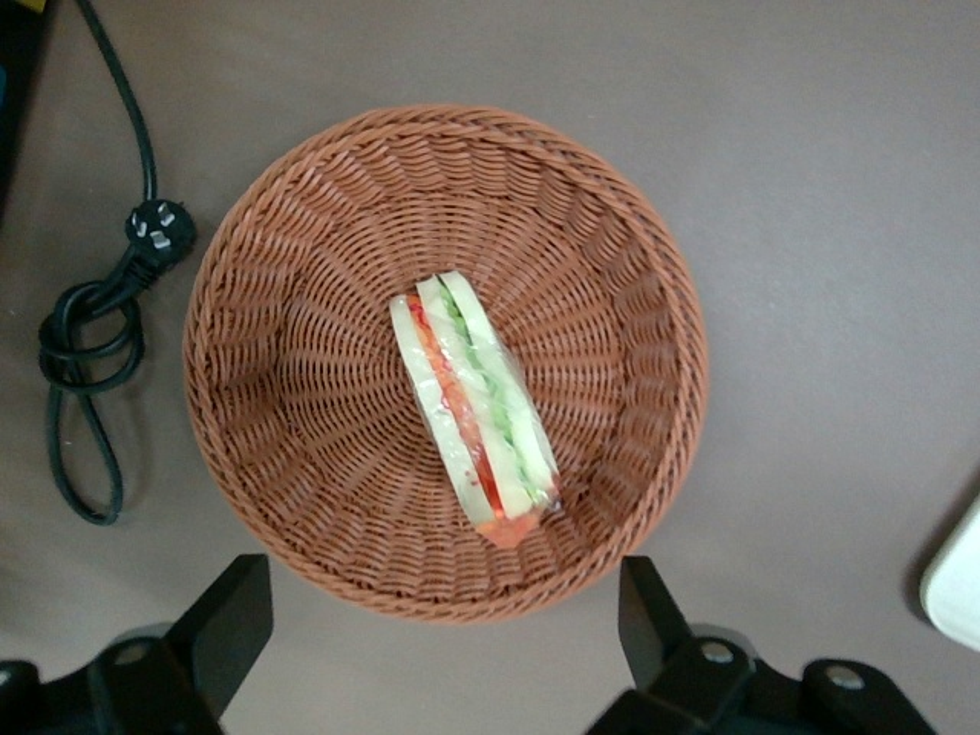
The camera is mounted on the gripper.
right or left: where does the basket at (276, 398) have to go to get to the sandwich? right
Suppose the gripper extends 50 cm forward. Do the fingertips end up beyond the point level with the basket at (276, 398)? yes
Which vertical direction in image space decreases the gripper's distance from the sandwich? up
